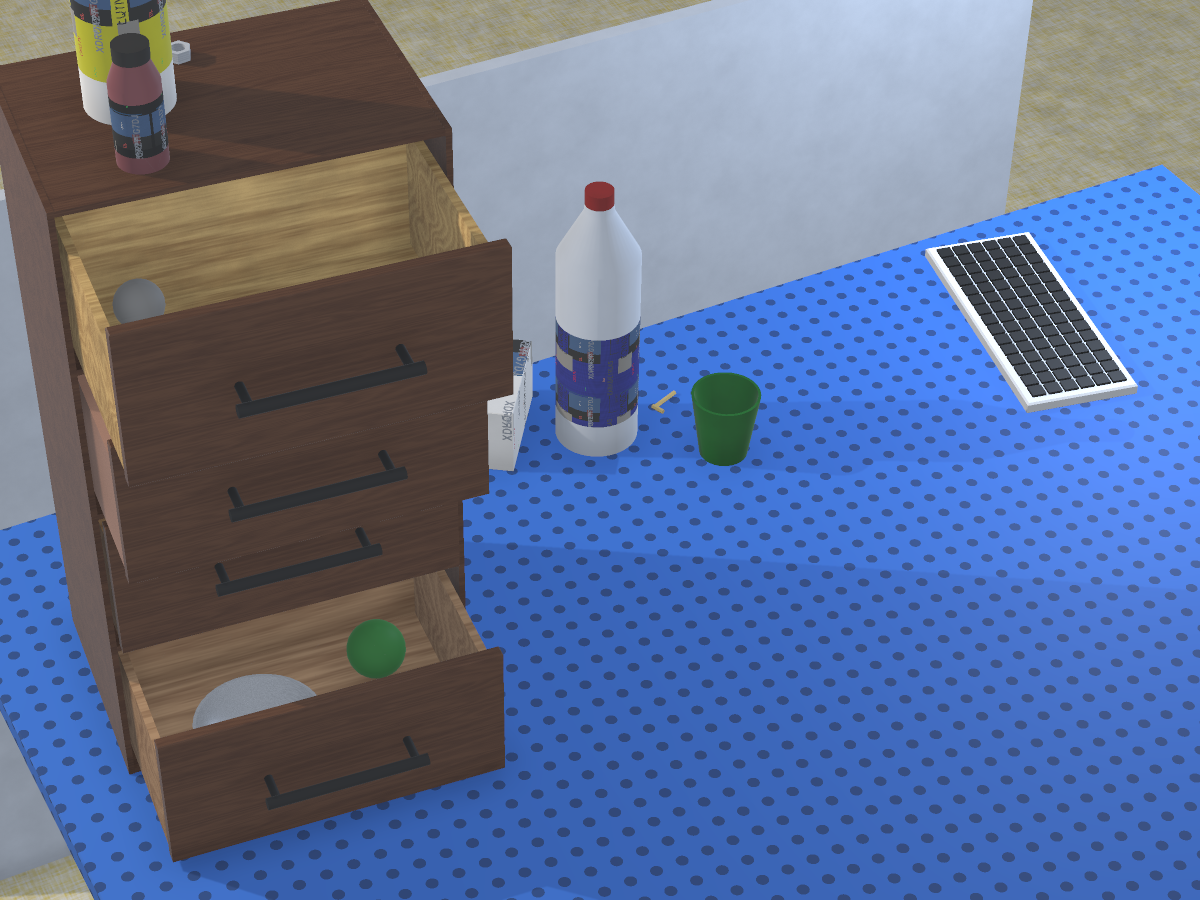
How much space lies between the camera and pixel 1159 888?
2367mm

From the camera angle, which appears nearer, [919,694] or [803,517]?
[919,694]

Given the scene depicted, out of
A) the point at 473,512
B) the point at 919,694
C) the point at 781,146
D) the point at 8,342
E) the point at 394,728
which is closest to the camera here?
the point at 394,728

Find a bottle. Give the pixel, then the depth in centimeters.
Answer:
[597, 329], 270.8 centimeters

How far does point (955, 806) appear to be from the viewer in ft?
8.004

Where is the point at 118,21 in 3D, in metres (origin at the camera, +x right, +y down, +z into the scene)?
(-0.379, -0.337, 2.087)

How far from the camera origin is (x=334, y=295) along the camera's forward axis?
200.5cm

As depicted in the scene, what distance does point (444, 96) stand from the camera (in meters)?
3.056

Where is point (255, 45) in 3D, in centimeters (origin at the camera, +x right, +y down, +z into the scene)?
(-29.2, -34.2, 224.7)

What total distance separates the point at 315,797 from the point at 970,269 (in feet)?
3.569

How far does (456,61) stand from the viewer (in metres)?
5.015

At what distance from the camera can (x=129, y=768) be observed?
245.3 cm

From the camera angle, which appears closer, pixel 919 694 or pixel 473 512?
pixel 919 694

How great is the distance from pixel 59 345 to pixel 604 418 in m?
0.756

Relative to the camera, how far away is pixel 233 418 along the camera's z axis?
2.040 meters

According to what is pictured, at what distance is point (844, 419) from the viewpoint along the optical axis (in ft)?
9.415

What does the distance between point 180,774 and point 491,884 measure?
0.293 metres

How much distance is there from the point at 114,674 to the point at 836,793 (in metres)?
0.667
